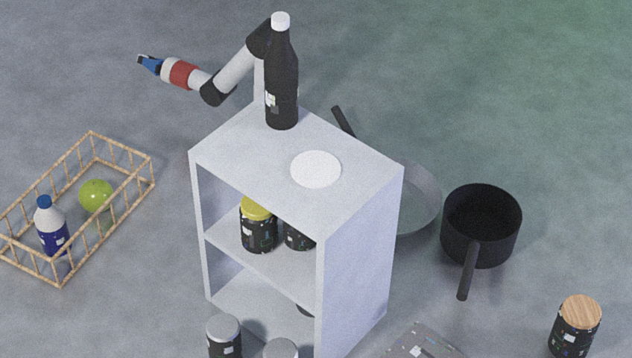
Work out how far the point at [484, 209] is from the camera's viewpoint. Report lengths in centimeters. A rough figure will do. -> 213 cm
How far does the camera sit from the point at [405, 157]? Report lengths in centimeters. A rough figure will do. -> 226 cm
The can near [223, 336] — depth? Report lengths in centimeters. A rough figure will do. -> 177 cm
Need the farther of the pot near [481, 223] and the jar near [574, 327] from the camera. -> the pot
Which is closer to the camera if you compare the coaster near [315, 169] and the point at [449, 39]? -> the coaster near [315, 169]
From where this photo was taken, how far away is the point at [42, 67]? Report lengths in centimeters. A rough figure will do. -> 246 cm
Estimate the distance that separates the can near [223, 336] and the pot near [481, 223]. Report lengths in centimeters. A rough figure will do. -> 68 cm
